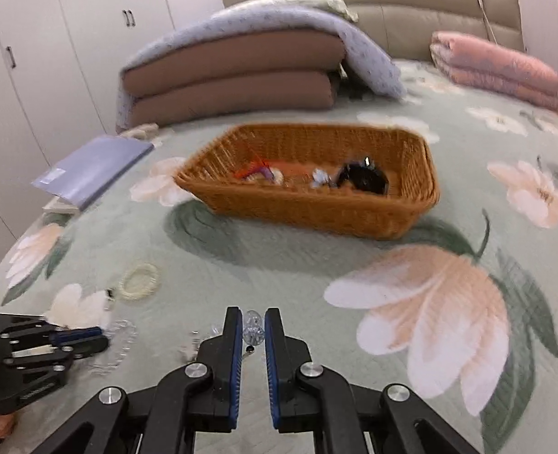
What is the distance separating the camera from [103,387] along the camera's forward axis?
18.4 centimetres

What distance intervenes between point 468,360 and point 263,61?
27.76 inches

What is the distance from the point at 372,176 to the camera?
28.7 centimetres

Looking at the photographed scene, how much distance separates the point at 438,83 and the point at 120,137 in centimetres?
114.2

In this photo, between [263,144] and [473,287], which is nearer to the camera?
[473,287]

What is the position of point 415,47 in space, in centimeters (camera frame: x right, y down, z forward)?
(80.5, -103.3, 123.5)

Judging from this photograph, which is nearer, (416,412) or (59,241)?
(416,412)

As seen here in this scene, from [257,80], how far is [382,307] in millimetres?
623

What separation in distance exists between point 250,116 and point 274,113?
0.063 m

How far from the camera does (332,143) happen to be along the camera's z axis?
0.392 m

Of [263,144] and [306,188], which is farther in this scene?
[263,144]

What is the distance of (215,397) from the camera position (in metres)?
0.067

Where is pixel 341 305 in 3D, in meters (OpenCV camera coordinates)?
(0.054, 0.065, 0.228)

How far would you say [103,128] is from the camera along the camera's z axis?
1297 millimetres

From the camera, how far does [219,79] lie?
0.664m

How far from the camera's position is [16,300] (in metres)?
0.279

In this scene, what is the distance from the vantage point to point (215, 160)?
37.9 cm
